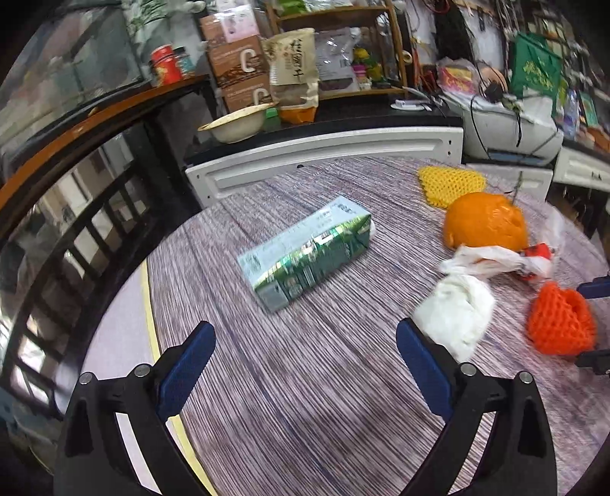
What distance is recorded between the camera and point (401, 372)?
148 millimetres

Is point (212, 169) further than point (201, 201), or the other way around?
point (201, 201)

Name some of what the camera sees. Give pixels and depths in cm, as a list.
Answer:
- green carton [311,253]: 19.2 cm

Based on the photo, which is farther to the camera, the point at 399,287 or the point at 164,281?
the point at 164,281

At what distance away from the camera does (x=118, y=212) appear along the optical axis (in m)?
0.895

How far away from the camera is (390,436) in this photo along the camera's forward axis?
4.62 inches

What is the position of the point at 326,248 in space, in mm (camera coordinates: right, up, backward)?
(18, 7, -196)

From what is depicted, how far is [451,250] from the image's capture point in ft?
0.696

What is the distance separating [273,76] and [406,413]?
2.343 feet

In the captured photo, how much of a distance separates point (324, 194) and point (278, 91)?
0.401 meters

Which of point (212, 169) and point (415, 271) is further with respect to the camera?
point (212, 169)

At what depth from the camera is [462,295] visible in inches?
6.07

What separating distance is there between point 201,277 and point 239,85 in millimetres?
731

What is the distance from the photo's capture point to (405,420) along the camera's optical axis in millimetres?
123

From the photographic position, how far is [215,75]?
0.603m

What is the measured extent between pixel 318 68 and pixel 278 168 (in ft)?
1.220

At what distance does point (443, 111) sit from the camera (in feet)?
1.492

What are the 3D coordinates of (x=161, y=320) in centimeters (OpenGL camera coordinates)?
(-17.2, -7.6, -23.3)
